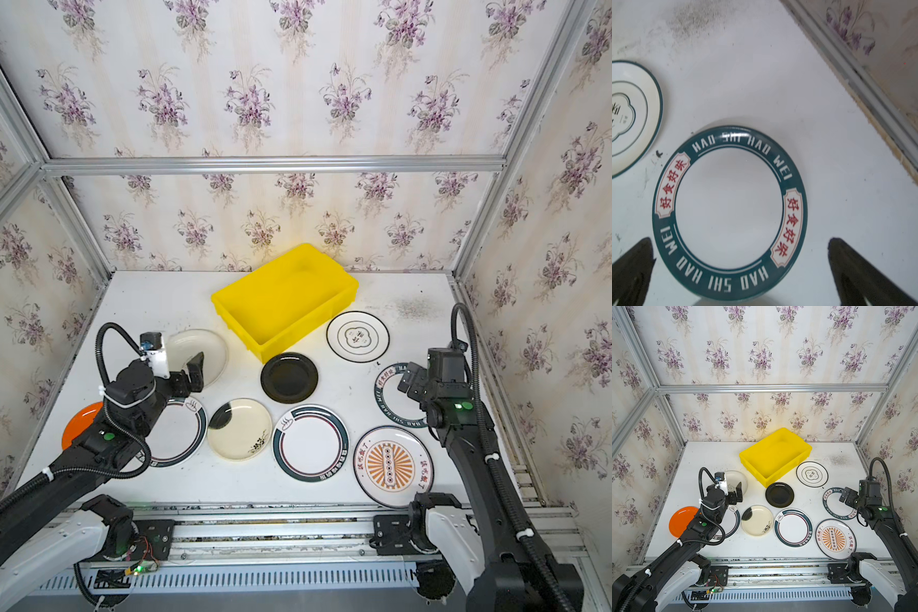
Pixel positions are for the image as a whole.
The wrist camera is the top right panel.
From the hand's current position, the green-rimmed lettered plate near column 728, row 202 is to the left.
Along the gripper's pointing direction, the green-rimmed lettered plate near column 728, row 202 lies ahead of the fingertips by 0.110 m.
